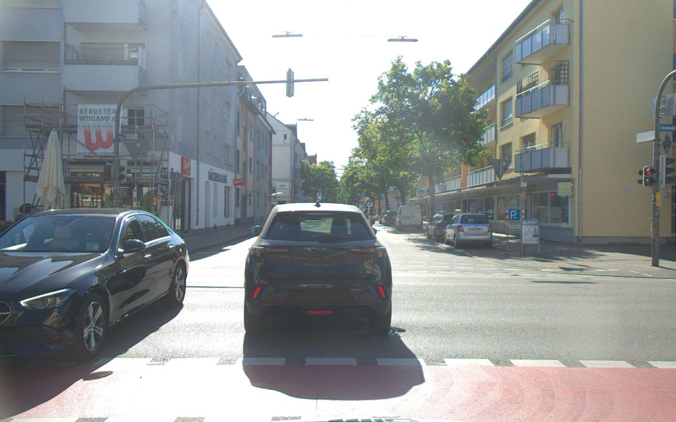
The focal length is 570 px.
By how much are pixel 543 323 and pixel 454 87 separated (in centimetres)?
2960

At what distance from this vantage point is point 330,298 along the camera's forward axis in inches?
251

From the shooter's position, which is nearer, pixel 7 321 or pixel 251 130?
pixel 7 321

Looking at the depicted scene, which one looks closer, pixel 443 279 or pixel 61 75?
pixel 443 279

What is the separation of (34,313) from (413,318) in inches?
179

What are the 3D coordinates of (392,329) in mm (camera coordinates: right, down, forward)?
(548, 1318, 6430)

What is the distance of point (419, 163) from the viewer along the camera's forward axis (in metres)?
34.6

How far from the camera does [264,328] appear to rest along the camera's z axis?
6.42m

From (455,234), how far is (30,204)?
1939cm

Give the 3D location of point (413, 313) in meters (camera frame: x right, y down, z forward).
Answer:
(1.00, 1.45, 8.15)

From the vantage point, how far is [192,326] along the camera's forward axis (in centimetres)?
720

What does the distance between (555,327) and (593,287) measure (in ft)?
14.1

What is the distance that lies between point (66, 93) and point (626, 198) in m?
26.1

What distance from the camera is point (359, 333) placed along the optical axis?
6.49 metres

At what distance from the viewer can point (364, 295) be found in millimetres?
6385

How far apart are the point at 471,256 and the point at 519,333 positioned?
44.9 ft

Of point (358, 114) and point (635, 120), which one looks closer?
point (635, 120)

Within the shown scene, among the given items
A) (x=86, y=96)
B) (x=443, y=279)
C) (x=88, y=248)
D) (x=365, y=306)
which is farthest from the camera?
(x=86, y=96)

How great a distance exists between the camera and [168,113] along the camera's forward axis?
2563 centimetres

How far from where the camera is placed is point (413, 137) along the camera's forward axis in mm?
35018

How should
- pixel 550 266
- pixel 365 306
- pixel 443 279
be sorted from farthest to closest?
pixel 550 266
pixel 443 279
pixel 365 306

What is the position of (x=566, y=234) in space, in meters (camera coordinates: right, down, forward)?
(10.71, 1.24, 27.30)

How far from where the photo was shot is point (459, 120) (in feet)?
105
